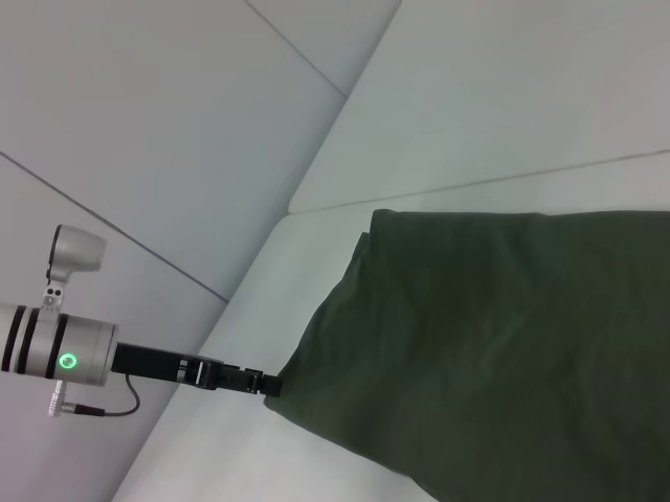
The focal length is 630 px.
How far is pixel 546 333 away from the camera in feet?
1.453

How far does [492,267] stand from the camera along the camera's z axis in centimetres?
52.9

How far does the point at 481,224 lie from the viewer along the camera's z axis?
0.575m

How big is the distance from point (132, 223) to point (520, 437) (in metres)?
0.660

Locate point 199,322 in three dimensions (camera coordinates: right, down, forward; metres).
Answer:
(-0.213, 0.103, 0.954)

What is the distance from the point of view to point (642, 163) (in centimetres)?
47.7

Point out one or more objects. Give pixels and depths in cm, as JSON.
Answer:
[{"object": "tiled floor", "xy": [158, 137], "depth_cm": 92.0}, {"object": "shirt", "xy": [503, 346], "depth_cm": 46.8}]

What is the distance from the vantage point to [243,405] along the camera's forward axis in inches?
29.18

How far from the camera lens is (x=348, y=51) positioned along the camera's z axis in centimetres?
109.8

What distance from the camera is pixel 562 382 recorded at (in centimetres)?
41.0

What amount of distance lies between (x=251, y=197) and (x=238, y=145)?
82 millimetres

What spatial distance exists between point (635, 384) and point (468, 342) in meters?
0.143

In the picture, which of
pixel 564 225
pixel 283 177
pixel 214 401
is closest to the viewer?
pixel 564 225

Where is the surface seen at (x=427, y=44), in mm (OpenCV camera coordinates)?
(127, -310, 940)

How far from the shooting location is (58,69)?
84.3cm

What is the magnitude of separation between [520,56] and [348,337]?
1.220 ft

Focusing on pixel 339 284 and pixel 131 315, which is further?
pixel 131 315

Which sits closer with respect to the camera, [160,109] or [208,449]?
[208,449]
